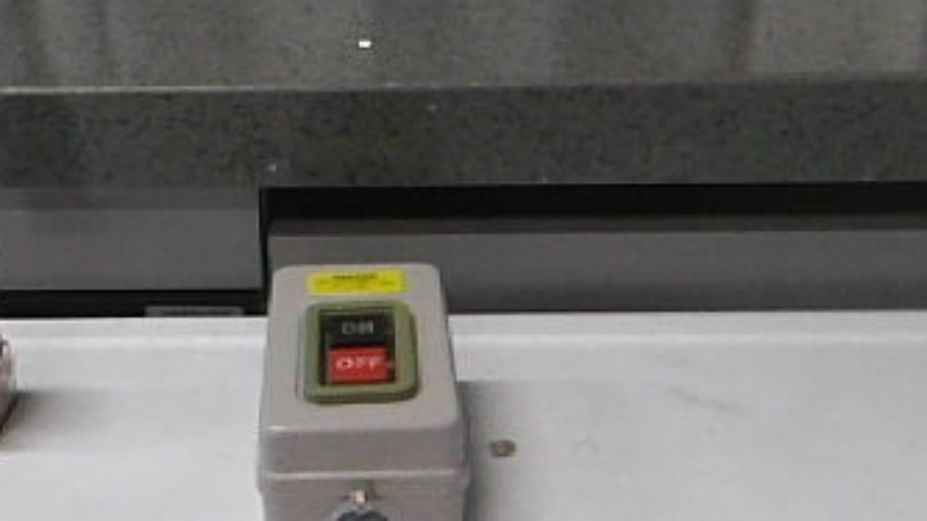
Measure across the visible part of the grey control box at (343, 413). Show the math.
Physical size ~ 5.6 cm
Edge pixels: (260, 413), (460, 413)
Apparent size = 460 - 260 = 200 px
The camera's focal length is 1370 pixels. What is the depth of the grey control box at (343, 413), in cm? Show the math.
Distance = focal length * physical size / apparent size = 1370 * 5.6 / 200 = 38.4 cm
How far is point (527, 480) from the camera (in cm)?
43.3
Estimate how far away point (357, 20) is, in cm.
55.7
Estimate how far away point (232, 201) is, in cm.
51.9
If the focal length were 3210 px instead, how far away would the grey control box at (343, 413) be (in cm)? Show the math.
Distance = focal length * physical size / apparent size = 3210 * 5.6 / 200 = 89.9 cm
